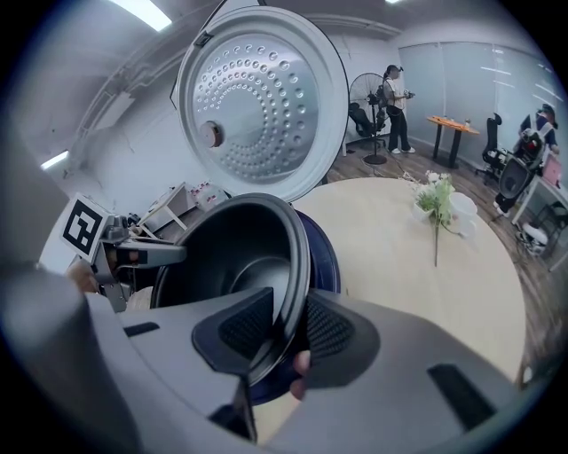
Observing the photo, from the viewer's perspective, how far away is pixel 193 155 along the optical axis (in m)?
0.204

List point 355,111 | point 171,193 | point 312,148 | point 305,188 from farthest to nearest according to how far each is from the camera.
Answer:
point 171,193 → point 355,111 → point 305,188 → point 312,148

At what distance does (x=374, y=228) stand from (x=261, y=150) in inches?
14.70

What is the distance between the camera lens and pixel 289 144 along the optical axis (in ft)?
0.478

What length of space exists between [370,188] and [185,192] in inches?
139.15

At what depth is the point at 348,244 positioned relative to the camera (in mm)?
357

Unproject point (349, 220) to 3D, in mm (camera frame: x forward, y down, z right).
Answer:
(416, -12, 199)

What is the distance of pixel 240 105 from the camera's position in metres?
0.127

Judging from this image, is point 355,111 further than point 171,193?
No

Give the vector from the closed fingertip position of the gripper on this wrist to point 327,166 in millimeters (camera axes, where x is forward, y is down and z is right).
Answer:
(24, -114, 47)

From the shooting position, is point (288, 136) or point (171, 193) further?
point (171, 193)

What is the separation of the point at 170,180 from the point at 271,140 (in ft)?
11.714

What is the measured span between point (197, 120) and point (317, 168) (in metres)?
0.212

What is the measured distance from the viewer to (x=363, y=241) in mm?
347

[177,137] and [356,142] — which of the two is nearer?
[177,137]

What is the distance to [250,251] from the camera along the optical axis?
18.0cm

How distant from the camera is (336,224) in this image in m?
0.421

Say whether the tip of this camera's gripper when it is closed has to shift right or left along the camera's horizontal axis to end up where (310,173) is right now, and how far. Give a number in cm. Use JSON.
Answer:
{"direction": "right", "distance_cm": 3.2}

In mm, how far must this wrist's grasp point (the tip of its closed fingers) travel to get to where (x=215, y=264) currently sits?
129

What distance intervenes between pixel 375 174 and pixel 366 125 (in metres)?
1.260

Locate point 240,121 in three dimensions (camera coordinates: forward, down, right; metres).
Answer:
(0.144, -0.133, -0.062)

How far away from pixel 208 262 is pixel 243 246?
0.065m

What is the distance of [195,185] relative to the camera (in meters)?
2.611

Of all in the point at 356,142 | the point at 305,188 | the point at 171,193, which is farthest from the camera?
the point at 356,142

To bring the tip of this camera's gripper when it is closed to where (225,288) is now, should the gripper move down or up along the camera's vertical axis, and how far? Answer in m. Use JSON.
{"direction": "down", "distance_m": 0.045}

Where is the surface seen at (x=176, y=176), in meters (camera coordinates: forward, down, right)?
(2.355, -1.064, -2.491)

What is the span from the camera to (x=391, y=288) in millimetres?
239
